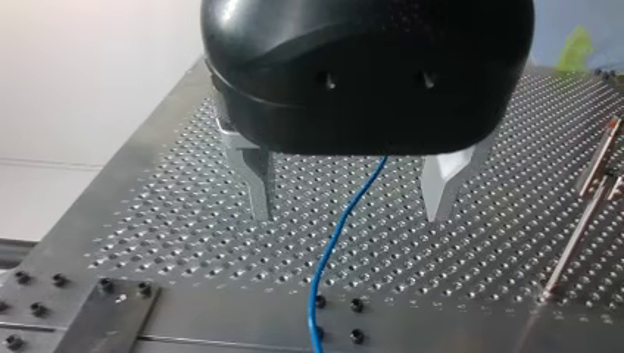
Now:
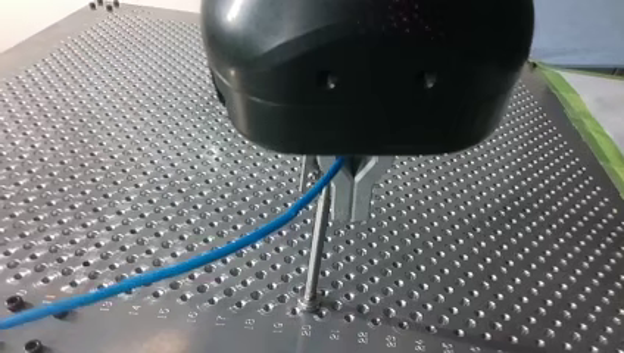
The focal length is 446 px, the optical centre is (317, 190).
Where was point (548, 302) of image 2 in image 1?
out of view
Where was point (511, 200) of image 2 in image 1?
out of view
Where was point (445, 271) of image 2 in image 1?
out of view
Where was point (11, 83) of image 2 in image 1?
[191, 120]
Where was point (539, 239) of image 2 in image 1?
out of view
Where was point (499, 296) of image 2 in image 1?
out of view
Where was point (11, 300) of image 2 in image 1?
[315, 300]
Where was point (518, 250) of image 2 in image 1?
out of view
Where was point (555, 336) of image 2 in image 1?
out of view
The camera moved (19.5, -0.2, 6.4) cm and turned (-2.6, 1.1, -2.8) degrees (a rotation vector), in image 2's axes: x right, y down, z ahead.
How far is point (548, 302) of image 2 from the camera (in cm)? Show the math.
Same point in image 1: out of view, so can't triangulate
Depth ≈ 36.2 cm
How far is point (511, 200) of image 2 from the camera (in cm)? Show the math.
Same point in image 1: out of view, so can't triangulate
Depth ≈ 46.8 cm
